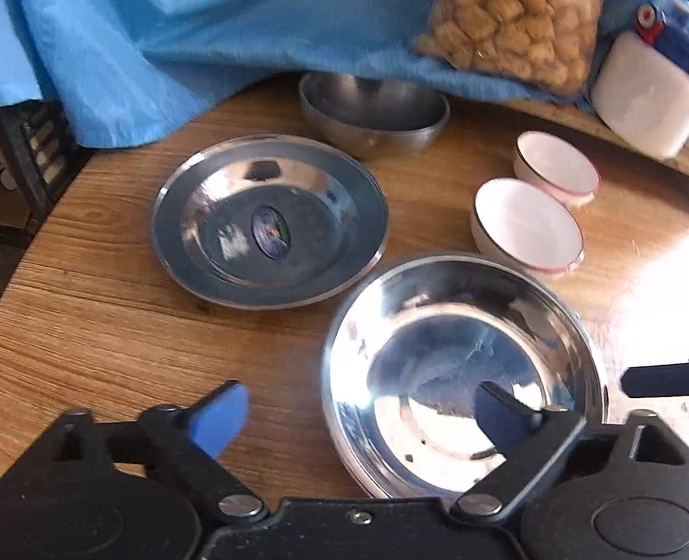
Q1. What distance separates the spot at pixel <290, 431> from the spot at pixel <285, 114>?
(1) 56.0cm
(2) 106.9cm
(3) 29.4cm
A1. 3

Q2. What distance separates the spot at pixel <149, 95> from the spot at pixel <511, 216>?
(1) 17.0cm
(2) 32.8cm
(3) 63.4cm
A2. 2

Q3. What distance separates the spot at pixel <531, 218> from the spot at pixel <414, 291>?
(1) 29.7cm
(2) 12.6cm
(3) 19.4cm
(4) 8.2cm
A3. 2

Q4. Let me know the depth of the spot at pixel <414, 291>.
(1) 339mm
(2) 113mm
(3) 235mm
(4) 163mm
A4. 3

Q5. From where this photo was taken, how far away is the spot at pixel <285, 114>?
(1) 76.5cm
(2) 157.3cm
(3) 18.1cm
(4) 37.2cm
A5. 4

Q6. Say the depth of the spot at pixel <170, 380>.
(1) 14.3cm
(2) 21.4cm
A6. 2

